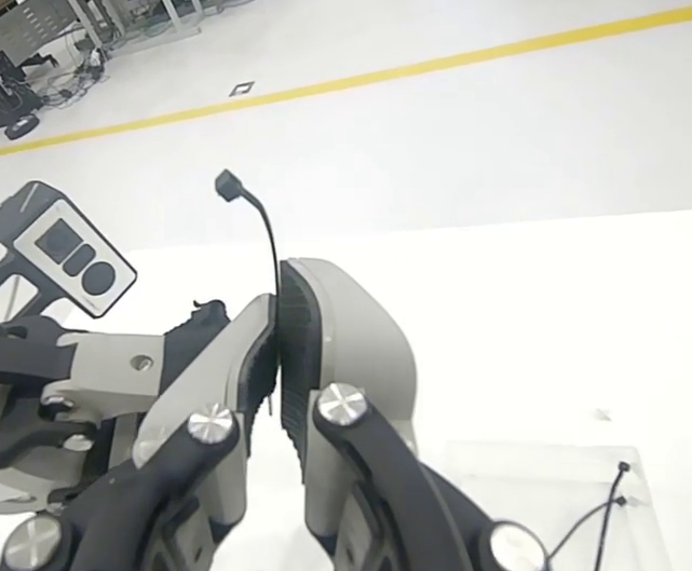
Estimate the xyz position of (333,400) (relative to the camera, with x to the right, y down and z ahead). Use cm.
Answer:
(-0.3, 2.2, 9.0)

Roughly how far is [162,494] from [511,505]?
0.279 metres

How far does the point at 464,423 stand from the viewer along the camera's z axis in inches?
13.44

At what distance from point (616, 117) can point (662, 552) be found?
5.482 feet

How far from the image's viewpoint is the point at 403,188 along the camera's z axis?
1.667 m

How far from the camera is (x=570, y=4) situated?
2.179m

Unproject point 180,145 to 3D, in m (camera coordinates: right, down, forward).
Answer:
(-0.827, -0.692, 2.277)

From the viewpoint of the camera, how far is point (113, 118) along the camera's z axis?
8.957 feet

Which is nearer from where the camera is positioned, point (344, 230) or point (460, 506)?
point (460, 506)

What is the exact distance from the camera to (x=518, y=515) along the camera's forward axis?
297 mm

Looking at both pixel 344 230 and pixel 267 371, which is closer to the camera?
pixel 267 371

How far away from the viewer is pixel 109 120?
8.982 feet

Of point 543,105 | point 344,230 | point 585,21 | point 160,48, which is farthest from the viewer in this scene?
point 160,48

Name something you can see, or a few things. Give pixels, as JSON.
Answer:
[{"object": "thin black plastic zip tie", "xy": [228, 186]}]

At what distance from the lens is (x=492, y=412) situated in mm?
343

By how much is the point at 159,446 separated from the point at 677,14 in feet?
7.940

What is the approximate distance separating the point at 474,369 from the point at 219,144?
206.5 centimetres

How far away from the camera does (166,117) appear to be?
8.337 feet
